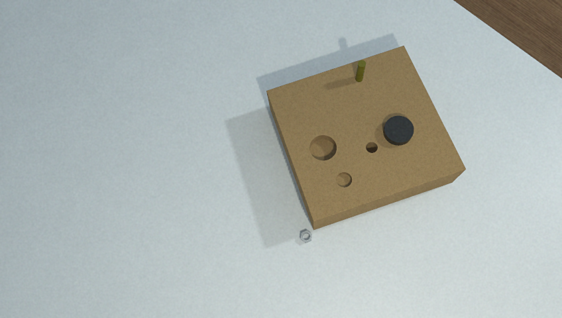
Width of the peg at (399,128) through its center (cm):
3.4
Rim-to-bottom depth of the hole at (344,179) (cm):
0.7
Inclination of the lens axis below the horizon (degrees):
70
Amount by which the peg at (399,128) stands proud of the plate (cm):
1.0
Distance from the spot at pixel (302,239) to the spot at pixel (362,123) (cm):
15.6
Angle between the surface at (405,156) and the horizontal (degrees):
0
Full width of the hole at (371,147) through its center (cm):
1.4
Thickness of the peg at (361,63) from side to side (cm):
0.9
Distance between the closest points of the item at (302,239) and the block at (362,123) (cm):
0.6
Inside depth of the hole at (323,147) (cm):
1.3
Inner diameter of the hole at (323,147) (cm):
3.2
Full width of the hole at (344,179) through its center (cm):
1.8
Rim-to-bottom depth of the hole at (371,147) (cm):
1.9
